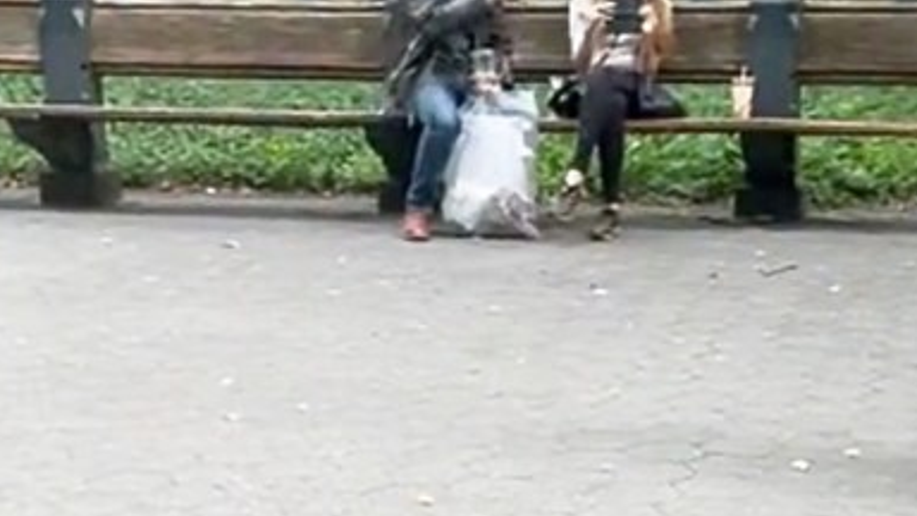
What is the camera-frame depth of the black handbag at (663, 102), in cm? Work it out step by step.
Edges: (634, 109), (685, 109)
Physical span across the line of sight ~ 22.4 cm
Span in the image = 685 - 634 = 51 px
Focal length ~ 2450 px
Depth = focal length * physical span / span in the image = 2450 * 22.4 / 51 = 1076.1 cm
